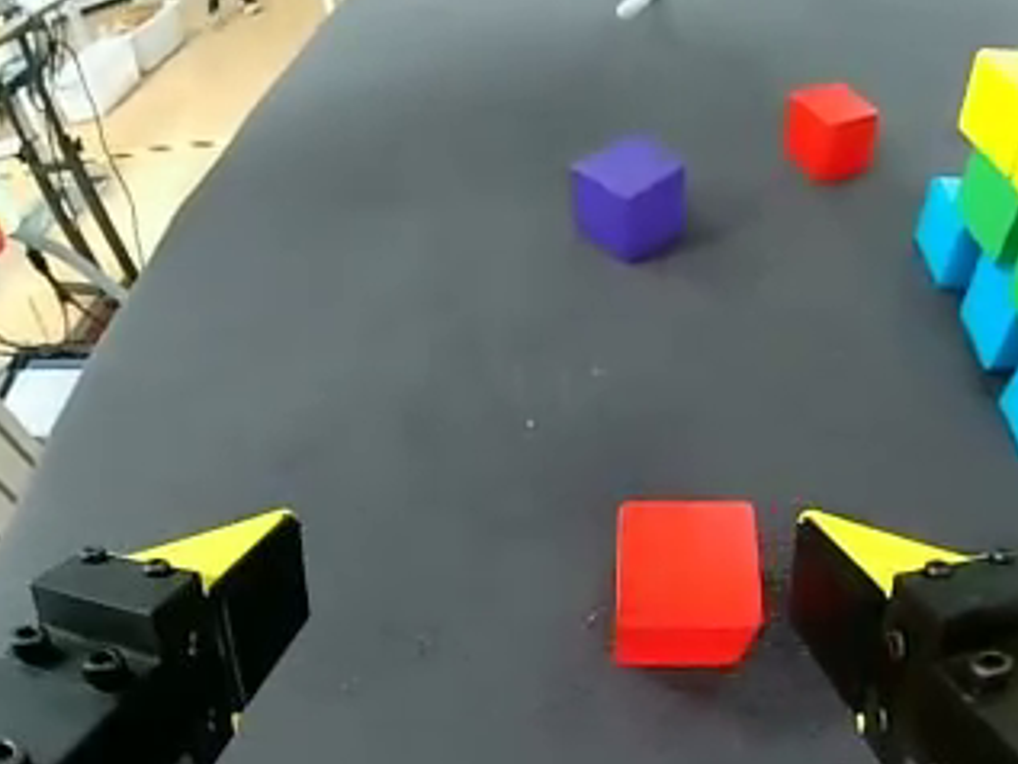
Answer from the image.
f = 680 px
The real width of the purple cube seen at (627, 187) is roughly 1.6in.
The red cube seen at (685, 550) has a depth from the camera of 5.2in.
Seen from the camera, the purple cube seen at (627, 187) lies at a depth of 9.1in.
